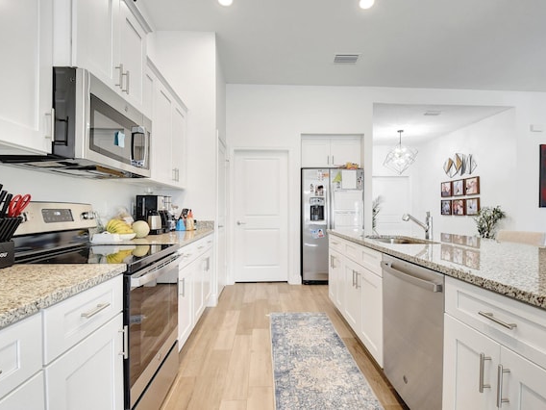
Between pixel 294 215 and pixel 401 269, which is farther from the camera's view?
pixel 294 215

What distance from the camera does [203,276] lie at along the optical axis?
2682 millimetres

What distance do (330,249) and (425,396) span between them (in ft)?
6.41

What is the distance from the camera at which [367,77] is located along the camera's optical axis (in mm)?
4160

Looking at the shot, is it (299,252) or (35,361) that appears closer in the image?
(35,361)

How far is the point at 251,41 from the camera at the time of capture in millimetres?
3367

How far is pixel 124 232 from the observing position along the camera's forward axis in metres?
2.04

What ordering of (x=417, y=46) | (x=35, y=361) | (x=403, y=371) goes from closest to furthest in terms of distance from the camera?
(x=35, y=361) → (x=403, y=371) → (x=417, y=46)

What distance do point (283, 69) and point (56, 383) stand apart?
4020mm

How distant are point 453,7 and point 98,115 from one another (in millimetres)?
3256

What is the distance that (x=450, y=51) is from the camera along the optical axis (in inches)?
138

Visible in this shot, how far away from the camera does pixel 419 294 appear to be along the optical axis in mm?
1308

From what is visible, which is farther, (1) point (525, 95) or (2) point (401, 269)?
(1) point (525, 95)

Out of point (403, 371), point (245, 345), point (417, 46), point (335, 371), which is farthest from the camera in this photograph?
point (417, 46)

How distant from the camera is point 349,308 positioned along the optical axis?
2401mm

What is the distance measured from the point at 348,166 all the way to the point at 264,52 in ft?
6.41

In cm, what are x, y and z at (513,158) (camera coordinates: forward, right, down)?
(471, 402, -78)

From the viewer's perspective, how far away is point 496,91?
4.64 m

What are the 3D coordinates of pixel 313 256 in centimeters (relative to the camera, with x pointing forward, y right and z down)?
(423, 61, 76)

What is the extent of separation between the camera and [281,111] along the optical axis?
14.4ft

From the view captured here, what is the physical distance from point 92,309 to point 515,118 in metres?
6.18

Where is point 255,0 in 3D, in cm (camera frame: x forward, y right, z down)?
(271, -16, -192)

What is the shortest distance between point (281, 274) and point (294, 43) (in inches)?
123
